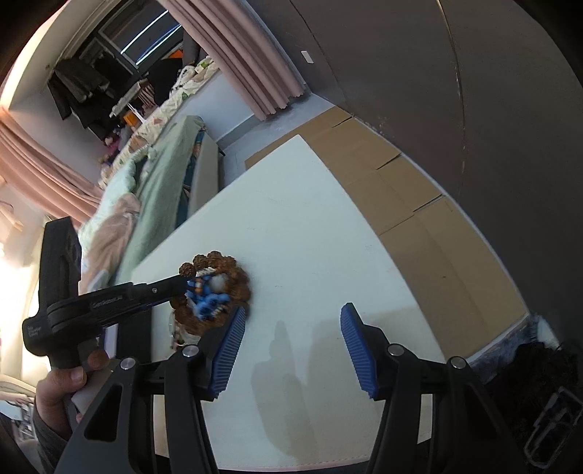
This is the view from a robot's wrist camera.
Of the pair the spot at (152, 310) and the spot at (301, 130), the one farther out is the spot at (301, 130).
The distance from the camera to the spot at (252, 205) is twenty-seven centimetres.
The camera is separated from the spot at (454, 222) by fifty-three centimetres.
